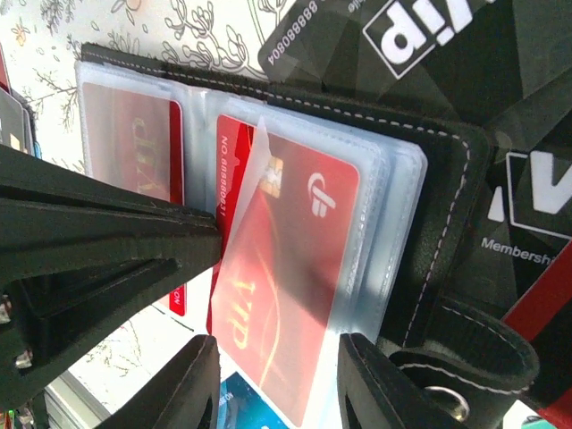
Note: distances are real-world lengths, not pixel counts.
distance the spot at pixel (x=553, y=133) and the spot at pixel (x=227, y=51)
8.8 cm
Is it more than 5.9 cm from the camera to the spot at pixel (x=227, y=51)? True or false?
True
Find the depth of the spot at pixel (x=428, y=252).
8.8 cm
The spot at pixel (x=34, y=77) vs the spot at pixel (x=244, y=197): is the first one farther from the camera? True or false?
True
The spot at pixel (x=548, y=183) — depth?
7.7 cm
Measure the spot at pixel (x=428, y=252) to the spot at pixel (x=568, y=232), straight line.
2.7 cm
How far off is the spot at pixel (x=553, y=133) from whoever took this picture?
7.5 cm
What depth does the camera see the spot at pixel (x=568, y=232) at?
7.8 cm
